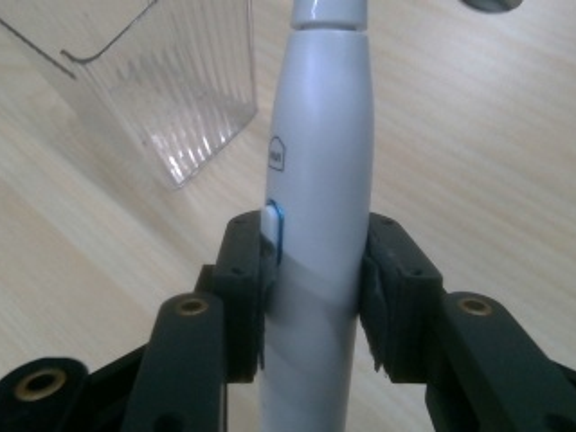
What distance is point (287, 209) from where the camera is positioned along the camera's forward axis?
8.3cm

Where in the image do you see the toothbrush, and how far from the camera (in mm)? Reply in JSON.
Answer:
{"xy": [321, 180], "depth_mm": 80}

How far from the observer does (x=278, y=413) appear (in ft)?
0.316

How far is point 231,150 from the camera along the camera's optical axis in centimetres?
24.2

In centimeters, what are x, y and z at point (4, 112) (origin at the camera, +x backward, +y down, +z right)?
(-25.9, -7.1, -19.5)

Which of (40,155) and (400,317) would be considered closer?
(400,317)

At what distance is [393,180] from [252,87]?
98 mm

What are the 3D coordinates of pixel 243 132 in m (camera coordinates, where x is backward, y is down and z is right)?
(-0.247, -0.053, -0.028)

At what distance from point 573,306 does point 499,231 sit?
0.160ft

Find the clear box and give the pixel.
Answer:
(164, 92)

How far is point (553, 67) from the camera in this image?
262 millimetres

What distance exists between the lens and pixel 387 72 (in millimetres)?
264

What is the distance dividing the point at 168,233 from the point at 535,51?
269mm

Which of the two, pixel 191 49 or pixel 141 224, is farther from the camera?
pixel 141 224

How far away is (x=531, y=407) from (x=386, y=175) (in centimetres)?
19.1

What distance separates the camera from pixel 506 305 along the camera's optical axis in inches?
7.86

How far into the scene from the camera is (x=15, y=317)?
0.202 metres

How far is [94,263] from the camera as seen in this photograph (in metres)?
0.214

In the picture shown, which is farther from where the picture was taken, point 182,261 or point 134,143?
point 182,261
